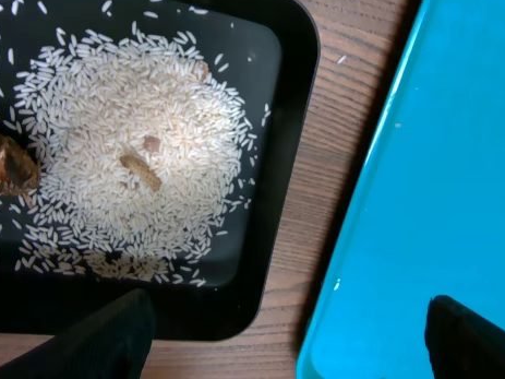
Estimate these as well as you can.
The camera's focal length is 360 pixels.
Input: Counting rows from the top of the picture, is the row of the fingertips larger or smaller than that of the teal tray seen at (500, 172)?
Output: larger
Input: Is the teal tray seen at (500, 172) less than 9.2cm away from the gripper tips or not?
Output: no
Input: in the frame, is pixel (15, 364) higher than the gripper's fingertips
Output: no
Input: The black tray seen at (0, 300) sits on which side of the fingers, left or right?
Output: left
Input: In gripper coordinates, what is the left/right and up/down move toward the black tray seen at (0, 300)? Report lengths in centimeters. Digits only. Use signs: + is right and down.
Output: [-16.1, 7.3]
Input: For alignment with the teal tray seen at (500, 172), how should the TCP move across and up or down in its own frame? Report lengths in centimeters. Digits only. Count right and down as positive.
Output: [15.4, 3.4]
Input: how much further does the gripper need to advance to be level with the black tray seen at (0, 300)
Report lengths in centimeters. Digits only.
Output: 7.6
